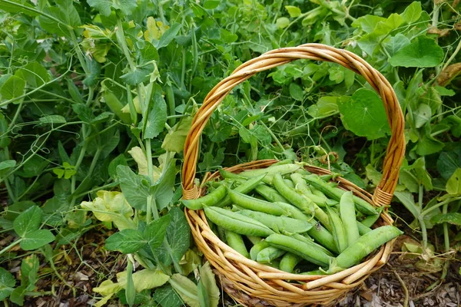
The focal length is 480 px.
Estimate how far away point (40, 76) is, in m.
0.615
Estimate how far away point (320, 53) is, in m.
0.506
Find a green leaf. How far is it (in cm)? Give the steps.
Location: (419, 54)
Edge pixels: (389, 61), (442, 50)
Size in the image = √((442 − 389)² + (61 − 50)²) = 54 px
True size ≈ 6.9 cm
Depth = focal length × true size ÷ size in the image = 480 × 6.9 ÷ 54 = 61.3 cm
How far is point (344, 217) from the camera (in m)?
0.528
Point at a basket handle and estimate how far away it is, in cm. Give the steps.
Location: (288, 57)
Edge pixels: (197, 111), (400, 108)
Size in the image = √((400 − 197)² + (111 − 108)²) = 203 px
True size ≈ 21.3 cm
Depth = focal length × true size ÷ size in the image = 480 × 21.3 ÷ 203 = 50.4 cm
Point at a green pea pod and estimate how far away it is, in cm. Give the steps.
Location: (278, 222)
Edge pixels: (239, 212), (310, 228)
Size in the image = √((310 − 239)² + (228 − 212)²) = 73 px
True size ≈ 7.8 cm
Depth = focal length × true size ÷ size in the image = 480 × 7.8 ÷ 73 = 51.3 cm
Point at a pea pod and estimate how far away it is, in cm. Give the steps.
Location: (339, 194)
Edge pixels: (303, 176), (376, 212)
Size in the image = √((376 − 303)² + (212 − 176)²) = 81 px
True size ≈ 9.7 cm
Depth = focal length × true size ÷ size in the image = 480 × 9.7 ÷ 81 = 57.5 cm
